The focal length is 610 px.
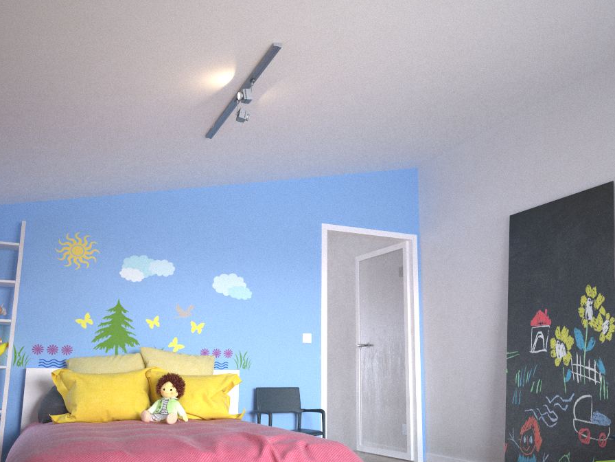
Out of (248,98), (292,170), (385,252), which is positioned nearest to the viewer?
(248,98)

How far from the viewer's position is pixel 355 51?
310 centimetres

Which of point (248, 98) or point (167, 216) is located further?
point (167, 216)

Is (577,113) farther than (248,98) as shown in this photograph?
Yes

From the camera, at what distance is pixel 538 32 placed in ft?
10.9

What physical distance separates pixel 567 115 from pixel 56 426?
399cm

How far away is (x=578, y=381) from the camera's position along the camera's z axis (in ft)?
12.6

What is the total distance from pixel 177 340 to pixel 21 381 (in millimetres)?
1125

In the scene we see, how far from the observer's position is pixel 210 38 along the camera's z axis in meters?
2.67

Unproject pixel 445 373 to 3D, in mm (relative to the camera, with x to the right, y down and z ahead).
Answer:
(1229, 1272, 5348)

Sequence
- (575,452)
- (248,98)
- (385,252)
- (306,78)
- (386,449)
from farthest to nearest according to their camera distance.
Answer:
(385,252) > (386,449) > (575,452) > (306,78) > (248,98)

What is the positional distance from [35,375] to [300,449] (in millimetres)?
2345

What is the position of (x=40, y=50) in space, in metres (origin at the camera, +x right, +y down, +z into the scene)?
(-1.07, -0.72, 2.50)

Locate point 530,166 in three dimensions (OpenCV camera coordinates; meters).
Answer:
(1.72, -0.49, 4.68)

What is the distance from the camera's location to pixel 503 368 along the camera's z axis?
4.69 m

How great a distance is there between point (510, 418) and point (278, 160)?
260 centimetres

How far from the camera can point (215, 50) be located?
2789 mm

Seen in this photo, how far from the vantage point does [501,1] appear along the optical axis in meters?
2.87

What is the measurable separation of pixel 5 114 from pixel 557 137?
11.8 feet

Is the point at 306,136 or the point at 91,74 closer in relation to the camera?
the point at 91,74

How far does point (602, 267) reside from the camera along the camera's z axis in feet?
12.7

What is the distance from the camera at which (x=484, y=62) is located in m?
3.61

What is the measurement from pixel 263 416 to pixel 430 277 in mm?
2028
